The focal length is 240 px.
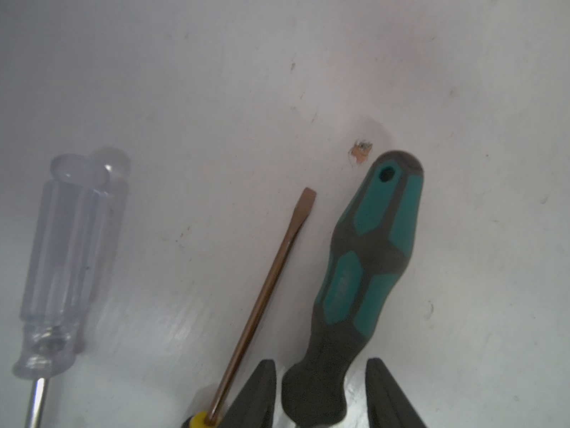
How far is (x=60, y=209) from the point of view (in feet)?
0.323

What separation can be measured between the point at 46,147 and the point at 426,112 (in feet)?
0.541

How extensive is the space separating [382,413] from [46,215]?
13.3 cm

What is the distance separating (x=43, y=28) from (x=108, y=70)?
0.027m

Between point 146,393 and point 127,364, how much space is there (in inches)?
0.54

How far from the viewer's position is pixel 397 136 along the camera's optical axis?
0.361 feet

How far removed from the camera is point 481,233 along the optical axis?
109 millimetres

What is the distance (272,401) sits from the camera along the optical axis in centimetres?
8.4

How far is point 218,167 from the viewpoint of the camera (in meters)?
0.107

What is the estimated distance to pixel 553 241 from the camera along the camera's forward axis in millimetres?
110

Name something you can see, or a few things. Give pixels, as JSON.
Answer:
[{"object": "teal-and-grey handle", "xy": [364, 259]}, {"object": "clear handle", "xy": [69, 259]}]

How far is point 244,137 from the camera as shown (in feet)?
0.355

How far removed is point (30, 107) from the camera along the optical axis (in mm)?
106

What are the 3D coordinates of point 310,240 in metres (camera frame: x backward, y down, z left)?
(-0.107, 0.012, -0.012)

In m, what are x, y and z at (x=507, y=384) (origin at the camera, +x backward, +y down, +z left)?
(-0.106, 0.079, -0.110)
